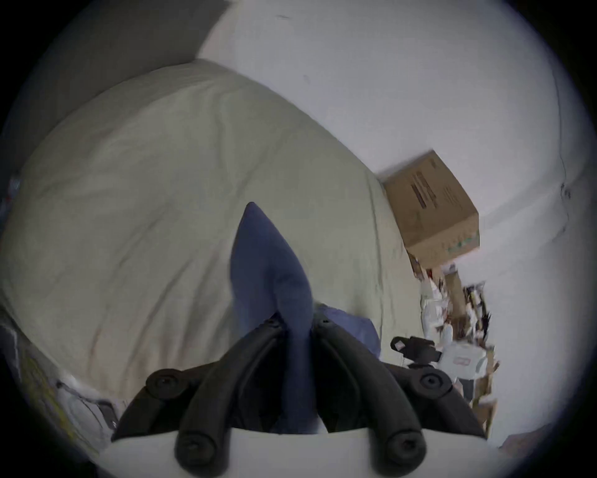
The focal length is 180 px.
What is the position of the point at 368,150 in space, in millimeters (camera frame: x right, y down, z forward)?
(463, -593, 1021)

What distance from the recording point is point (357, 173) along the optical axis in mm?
875

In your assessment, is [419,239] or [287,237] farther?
[419,239]

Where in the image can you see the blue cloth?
[268, 268]

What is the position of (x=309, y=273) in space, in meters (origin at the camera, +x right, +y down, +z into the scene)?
(0.021, 0.069, 0.357)

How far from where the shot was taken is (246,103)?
50.9 cm

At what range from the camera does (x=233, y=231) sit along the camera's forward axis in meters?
0.288

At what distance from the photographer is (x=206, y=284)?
224mm

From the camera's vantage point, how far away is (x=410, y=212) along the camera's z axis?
96.3 cm

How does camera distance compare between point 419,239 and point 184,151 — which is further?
point 419,239

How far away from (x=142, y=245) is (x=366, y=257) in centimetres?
55.8

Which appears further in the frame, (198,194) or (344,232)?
(344,232)

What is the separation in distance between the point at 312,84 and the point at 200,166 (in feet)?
2.725

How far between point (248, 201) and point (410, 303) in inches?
30.72

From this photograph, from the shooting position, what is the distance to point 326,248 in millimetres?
428

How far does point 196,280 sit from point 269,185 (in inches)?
10.42

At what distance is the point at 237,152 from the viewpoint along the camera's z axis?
372mm

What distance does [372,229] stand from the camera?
0.673 m
